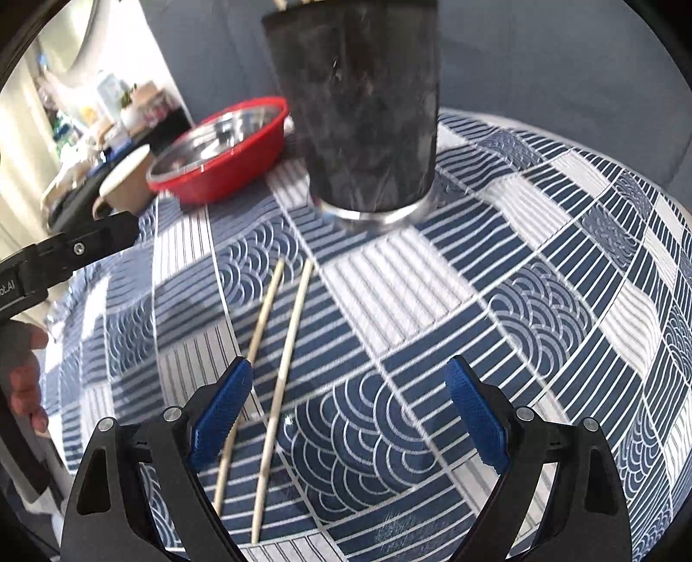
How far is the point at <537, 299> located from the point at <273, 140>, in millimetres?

That's roughly 256 mm.

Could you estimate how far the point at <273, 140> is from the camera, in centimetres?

Depth: 21.7 cm.

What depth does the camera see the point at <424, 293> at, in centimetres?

Depth: 16.1 cm.

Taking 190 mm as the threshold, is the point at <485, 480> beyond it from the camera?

No

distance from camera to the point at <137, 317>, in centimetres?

The point at <137, 317> sits about 19.1 cm away.

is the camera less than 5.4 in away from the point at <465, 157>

No

